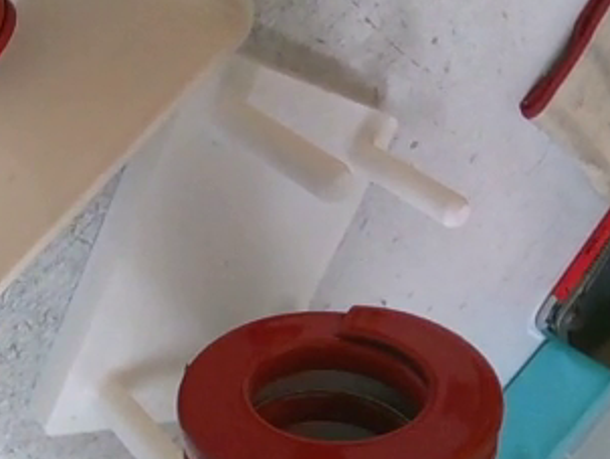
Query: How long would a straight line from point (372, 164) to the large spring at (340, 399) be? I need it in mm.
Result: 248
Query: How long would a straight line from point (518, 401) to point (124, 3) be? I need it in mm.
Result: 536
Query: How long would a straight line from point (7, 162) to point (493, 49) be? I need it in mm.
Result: 277
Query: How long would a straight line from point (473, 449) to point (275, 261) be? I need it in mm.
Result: 274
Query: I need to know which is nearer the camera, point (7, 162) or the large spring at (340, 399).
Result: large spring at (340, 399)
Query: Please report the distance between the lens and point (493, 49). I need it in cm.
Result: 40.5
